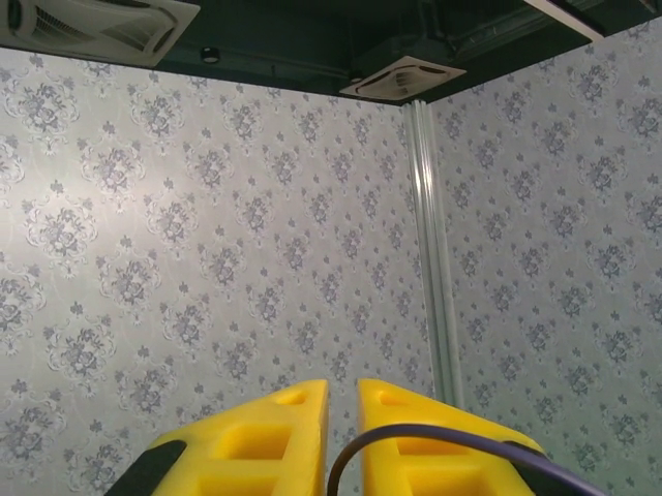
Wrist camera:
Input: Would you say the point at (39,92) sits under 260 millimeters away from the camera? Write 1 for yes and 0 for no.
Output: 0
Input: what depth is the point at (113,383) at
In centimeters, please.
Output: 44.7 centimeters
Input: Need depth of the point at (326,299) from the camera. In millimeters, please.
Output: 651 millimeters
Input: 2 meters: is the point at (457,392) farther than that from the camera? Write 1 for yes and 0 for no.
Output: 0
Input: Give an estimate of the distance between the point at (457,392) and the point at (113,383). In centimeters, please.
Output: 63.1 centimeters
